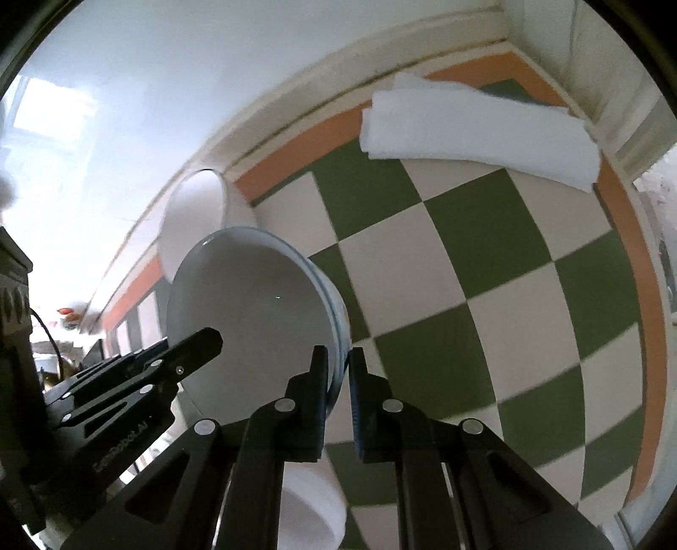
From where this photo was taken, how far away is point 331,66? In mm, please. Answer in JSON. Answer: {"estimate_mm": 183}
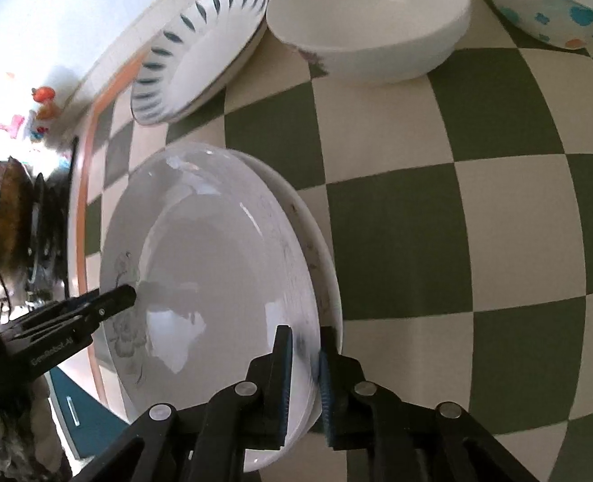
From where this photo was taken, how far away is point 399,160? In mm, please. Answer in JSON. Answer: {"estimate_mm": 142}
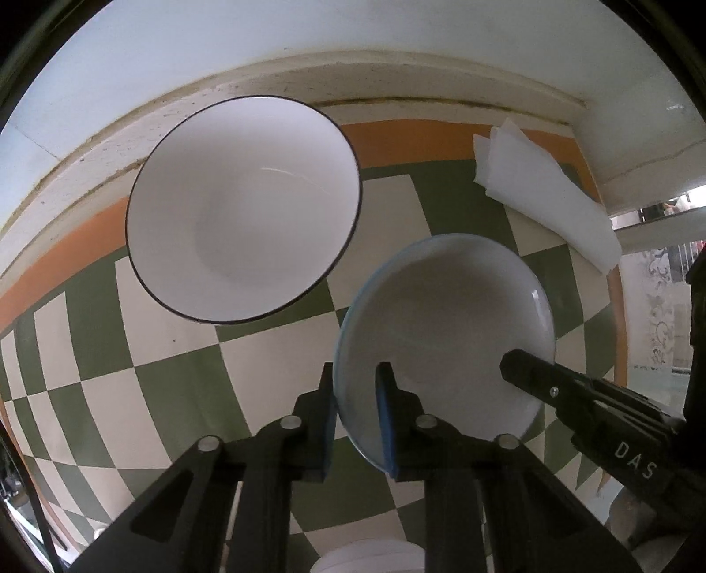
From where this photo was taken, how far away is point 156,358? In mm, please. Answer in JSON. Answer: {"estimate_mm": 139}
